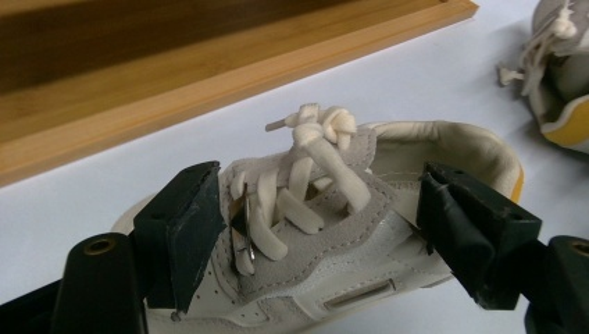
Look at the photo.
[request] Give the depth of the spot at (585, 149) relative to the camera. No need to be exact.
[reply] 183 millimeters
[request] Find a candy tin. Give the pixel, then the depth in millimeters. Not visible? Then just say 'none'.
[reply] none
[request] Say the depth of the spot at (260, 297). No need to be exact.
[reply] 85 millimeters
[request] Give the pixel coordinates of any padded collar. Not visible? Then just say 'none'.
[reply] (445, 142)
